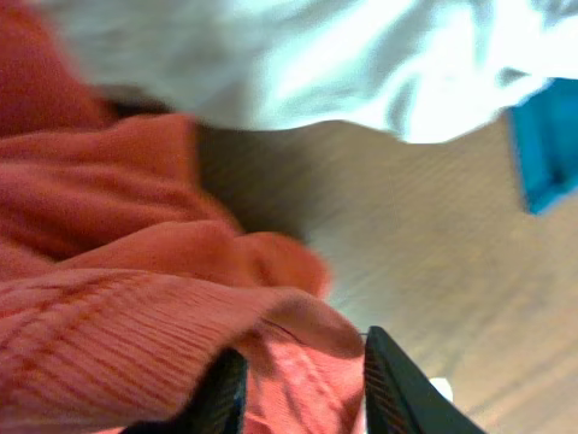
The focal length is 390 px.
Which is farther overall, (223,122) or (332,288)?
(332,288)

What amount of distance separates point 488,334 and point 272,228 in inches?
5.87

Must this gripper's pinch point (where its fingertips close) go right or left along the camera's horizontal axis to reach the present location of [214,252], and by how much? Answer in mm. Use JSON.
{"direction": "left", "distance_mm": 28}

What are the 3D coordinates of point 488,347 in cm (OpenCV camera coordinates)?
(11.7, 7.7, 22.3)

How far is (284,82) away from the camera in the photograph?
140 mm

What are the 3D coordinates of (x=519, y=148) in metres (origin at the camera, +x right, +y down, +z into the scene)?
(0.114, -0.034, 0.187)

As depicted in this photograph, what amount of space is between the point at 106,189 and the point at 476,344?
8.13 inches

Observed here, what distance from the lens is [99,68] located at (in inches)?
4.89

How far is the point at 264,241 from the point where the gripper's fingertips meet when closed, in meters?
0.062

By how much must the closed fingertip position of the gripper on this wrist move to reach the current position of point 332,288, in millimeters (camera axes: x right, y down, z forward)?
(16, -2, 84)

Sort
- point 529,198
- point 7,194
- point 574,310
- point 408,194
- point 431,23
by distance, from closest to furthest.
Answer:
point 7,194
point 431,23
point 408,194
point 529,198
point 574,310

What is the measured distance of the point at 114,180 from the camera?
12.8cm

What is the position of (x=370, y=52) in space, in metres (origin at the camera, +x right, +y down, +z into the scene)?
(0.030, -0.061, 0.142)

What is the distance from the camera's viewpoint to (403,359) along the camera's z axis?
75 mm

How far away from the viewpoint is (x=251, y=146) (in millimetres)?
150

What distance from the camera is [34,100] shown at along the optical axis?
12.3 centimetres

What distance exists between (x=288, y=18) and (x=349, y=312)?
129 mm

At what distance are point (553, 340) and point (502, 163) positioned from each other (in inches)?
5.27

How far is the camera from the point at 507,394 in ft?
0.791

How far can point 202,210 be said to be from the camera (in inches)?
5.54

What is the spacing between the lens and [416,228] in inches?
7.22

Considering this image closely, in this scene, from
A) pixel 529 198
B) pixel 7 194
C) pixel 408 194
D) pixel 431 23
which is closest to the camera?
pixel 7 194

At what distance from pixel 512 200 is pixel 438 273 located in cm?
5.4

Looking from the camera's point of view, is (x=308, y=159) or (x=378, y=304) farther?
(x=378, y=304)

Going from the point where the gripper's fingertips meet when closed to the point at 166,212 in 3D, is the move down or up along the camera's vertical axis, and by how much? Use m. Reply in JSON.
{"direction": "up", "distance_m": 0.036}

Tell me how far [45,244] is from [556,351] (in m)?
0.289

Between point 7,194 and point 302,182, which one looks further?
point 302,182
